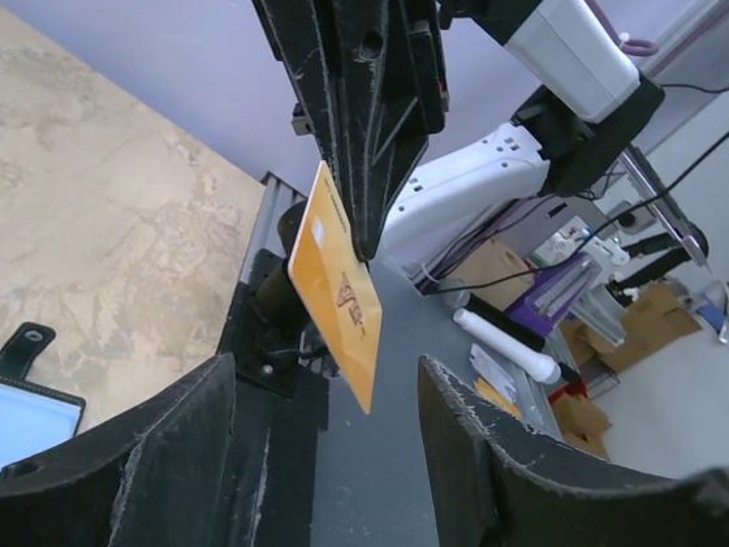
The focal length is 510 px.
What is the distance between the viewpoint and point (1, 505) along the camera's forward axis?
0.05m

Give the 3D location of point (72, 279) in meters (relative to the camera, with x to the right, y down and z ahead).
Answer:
(-0.241, 0.005, 0.409)

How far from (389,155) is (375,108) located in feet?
0.12

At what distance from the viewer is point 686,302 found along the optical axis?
8.739 ft

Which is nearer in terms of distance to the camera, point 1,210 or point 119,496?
point 119,496

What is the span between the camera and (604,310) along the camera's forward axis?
4.811ft

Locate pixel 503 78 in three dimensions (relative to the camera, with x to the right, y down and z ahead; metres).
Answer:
(0.188, -0.265, 0.698)

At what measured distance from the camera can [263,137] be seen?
734 millimetres

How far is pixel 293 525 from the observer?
0.39 meters

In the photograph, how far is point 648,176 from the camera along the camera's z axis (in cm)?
60.5

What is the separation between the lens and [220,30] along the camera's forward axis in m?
0.65

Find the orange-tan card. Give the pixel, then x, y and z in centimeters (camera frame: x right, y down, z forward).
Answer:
(339,289), at (-0.9, 0.6, 17.7)

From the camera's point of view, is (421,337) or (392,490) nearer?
(392,490)

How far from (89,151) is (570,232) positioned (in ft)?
2.68

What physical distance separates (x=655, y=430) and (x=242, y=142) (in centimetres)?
259.6

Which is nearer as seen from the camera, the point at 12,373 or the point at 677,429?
the point at 12,373

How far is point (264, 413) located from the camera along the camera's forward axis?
444mm

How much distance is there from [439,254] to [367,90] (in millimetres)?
655
